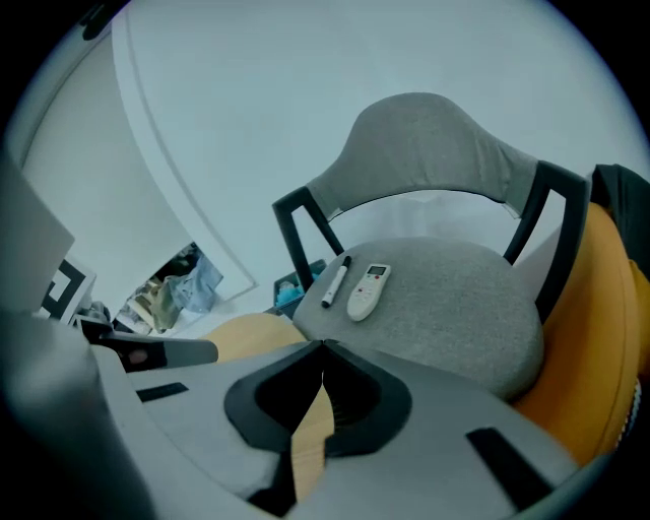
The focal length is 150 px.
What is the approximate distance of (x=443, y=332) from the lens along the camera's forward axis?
0.548ft

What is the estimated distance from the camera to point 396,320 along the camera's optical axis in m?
0.210

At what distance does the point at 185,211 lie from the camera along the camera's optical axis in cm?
49.4

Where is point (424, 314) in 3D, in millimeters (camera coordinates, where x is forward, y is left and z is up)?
(199, -145, -75)

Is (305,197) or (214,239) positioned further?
(214,239)

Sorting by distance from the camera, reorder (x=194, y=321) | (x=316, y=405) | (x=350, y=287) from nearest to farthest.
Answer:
(x=316, y=405)
(x=350, y=287)
(x=194, y=321)

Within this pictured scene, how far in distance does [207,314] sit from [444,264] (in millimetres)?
1065

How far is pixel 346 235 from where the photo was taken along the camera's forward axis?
2.684 feet

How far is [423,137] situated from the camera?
0.942 ft

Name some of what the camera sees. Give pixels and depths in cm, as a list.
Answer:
- black marker (334, 282): 30.4 cm
- white remote (368, 288): 25.0 cm

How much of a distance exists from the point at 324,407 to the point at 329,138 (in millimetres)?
834

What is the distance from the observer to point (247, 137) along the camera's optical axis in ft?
1.533

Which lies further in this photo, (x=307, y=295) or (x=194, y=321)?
(x=194, y=321)

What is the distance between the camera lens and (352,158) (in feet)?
1.200

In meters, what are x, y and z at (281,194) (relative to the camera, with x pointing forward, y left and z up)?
(0.620, 0.187, 0.297)

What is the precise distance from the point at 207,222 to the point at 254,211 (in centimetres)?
21.2

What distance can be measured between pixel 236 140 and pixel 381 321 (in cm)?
75.2

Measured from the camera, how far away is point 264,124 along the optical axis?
46.3 cm
